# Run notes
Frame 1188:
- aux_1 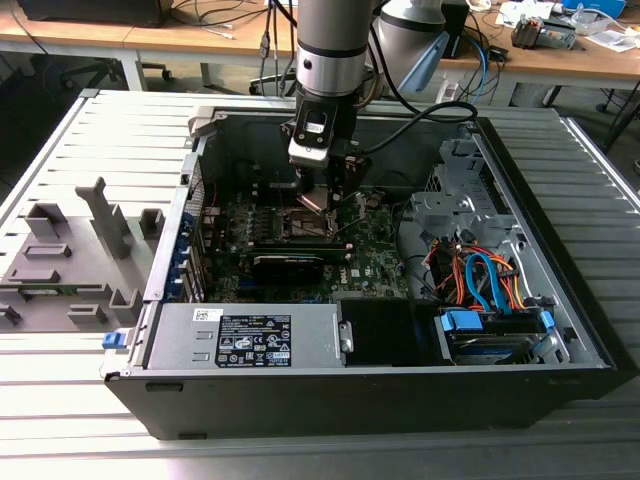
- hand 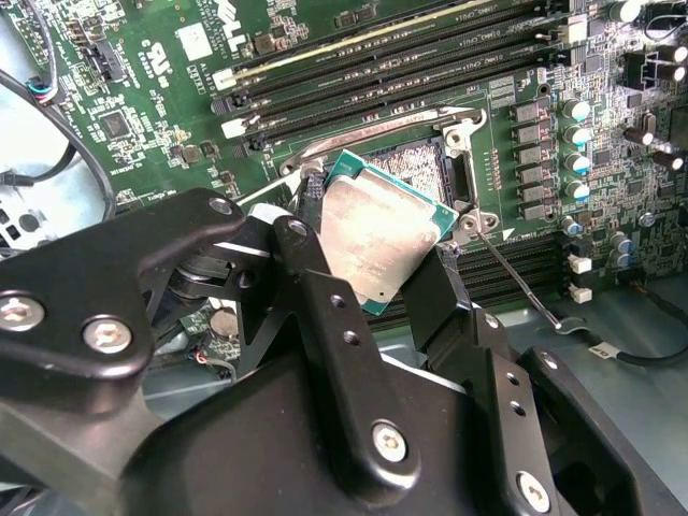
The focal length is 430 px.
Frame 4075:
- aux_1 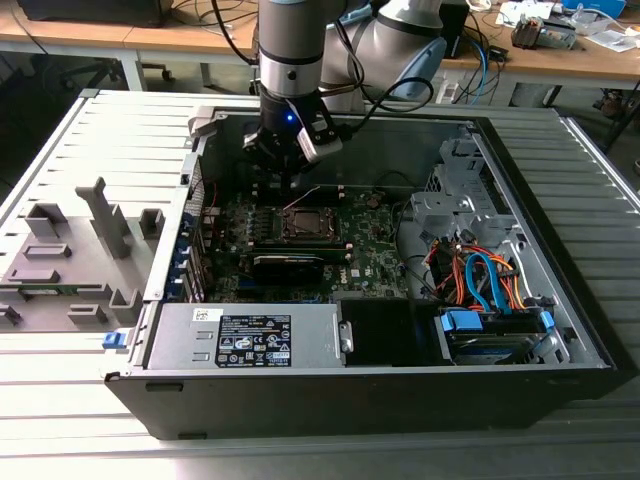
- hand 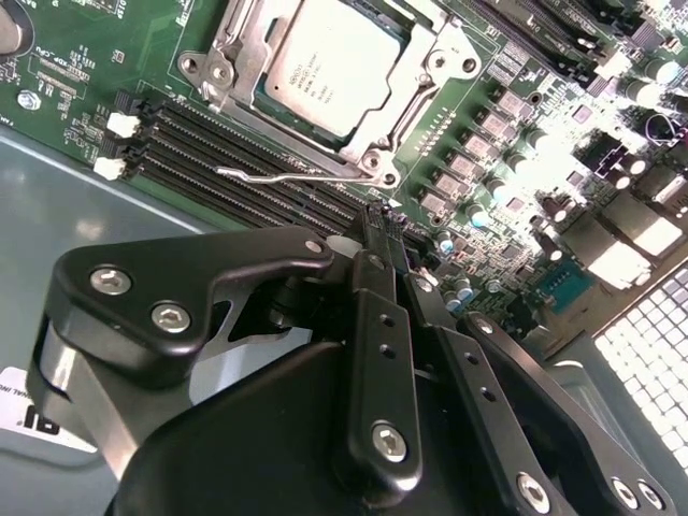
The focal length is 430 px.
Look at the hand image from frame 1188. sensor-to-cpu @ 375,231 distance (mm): 148
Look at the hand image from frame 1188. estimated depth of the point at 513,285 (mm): 247
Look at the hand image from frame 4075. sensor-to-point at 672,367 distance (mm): 163
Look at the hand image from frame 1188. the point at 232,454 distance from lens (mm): 59
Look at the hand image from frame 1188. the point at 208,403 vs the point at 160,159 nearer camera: point at 208,403
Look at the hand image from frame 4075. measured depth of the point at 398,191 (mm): 196
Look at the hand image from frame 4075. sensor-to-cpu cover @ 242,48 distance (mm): 156
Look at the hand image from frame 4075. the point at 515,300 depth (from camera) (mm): 230
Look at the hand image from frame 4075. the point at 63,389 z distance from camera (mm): 75
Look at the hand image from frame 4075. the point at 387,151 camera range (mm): 180
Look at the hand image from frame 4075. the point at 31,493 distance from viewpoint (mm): 95
